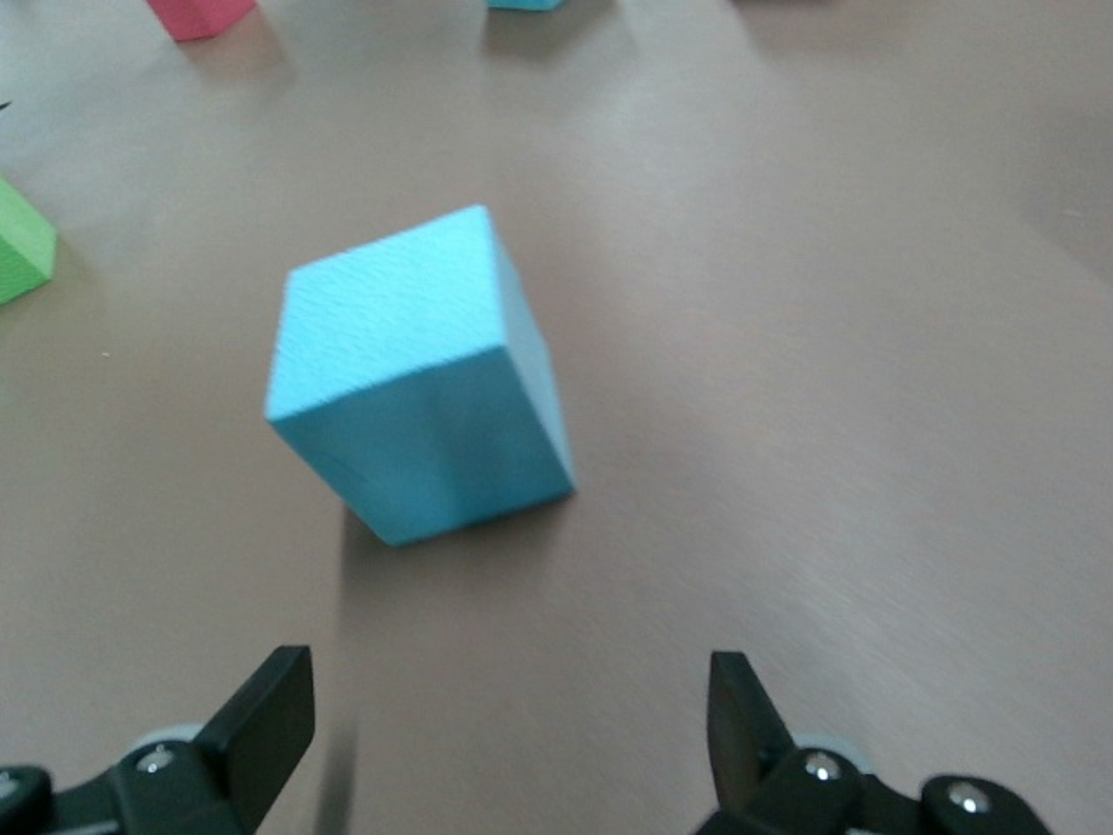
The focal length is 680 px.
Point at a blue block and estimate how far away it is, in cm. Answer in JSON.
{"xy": [411, 392], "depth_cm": 15.9}
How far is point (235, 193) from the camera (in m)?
0.38
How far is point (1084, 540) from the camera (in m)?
0.15
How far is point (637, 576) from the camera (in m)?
0.18
